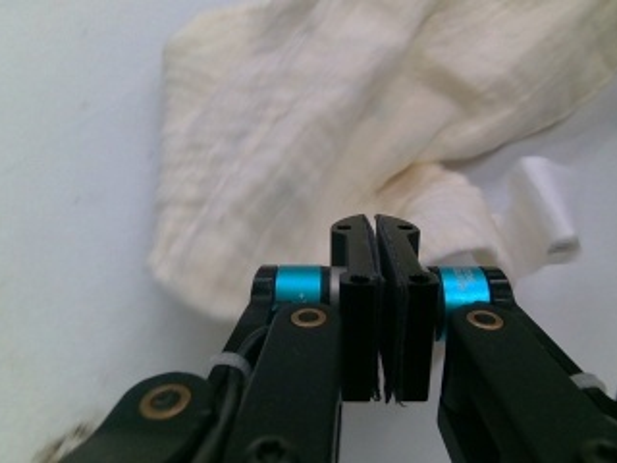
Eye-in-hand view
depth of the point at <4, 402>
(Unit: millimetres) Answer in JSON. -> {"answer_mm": 146}
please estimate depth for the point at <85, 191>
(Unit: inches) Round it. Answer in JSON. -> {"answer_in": 8}
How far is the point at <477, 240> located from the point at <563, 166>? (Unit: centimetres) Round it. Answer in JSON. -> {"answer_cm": 11}
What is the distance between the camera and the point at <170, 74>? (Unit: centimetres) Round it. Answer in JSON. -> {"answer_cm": 22}
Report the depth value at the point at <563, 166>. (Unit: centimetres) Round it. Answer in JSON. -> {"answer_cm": 20}
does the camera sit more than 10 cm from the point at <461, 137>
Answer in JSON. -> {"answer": true}
